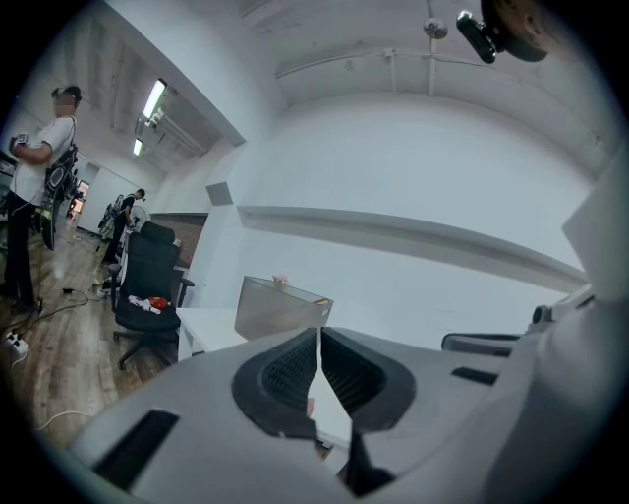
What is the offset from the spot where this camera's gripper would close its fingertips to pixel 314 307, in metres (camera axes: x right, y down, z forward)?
(-0.016, 0.121, 0.338)

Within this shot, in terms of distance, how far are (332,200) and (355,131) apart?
0.700 m

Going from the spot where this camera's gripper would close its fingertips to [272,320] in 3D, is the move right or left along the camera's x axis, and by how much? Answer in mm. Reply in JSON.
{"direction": "left", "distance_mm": 160}

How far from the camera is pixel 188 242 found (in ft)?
5.683

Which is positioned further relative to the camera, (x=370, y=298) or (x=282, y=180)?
(x=282, y=180)

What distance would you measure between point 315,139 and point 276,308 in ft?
4.317

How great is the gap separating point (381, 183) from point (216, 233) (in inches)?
52.45

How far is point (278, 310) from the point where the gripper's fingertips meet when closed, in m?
0.417

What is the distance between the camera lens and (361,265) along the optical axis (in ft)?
2.796

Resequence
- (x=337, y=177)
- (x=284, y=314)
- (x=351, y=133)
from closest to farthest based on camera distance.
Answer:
(x=284, y=314)
(x=337, y=177)
(x=351, y=133)

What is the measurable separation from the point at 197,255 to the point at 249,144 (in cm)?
119.3

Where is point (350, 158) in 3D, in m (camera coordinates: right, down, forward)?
(0.231, -0.637, 0.905)

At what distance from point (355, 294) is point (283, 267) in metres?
0.527

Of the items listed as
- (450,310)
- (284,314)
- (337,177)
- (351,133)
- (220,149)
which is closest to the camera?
(284,314)

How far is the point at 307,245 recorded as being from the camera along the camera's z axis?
1.018 m

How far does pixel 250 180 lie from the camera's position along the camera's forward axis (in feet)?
4.057

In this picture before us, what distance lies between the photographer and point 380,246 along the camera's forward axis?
0.839m

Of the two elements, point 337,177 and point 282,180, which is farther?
point 282,180

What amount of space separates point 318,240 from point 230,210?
84.4 centimetres

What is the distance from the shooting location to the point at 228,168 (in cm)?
113.5

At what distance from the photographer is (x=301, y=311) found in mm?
447

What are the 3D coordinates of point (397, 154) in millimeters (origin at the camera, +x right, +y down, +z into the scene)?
(530, -642, 797)

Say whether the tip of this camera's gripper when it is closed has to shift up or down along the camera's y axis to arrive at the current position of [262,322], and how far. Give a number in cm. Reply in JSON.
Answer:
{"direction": "down", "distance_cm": 20.0}

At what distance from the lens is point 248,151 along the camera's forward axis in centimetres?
119.1

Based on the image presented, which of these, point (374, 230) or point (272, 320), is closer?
point (272, 320)

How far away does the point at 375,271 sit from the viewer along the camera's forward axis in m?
0.812

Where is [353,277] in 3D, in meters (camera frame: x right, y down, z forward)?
(0.216, 0.147, 0.851)
